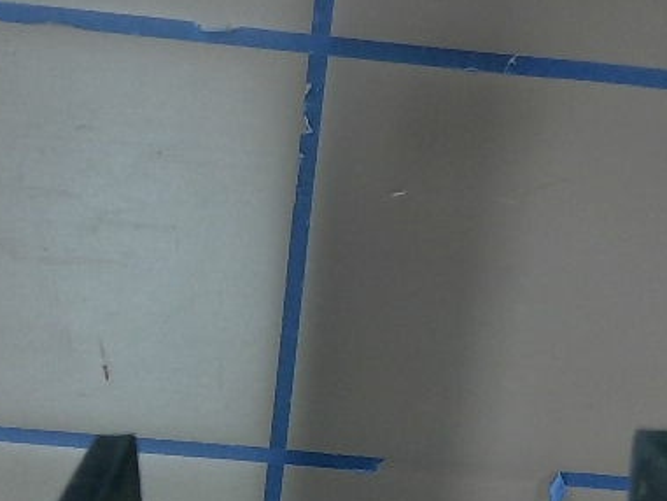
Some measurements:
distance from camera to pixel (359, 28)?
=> 419 mm
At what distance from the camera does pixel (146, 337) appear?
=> 459 mm
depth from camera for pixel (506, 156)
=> 439 mm
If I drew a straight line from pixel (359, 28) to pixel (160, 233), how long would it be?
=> 151 mm
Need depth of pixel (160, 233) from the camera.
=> 443 mm
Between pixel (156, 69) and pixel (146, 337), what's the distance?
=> 148 mm
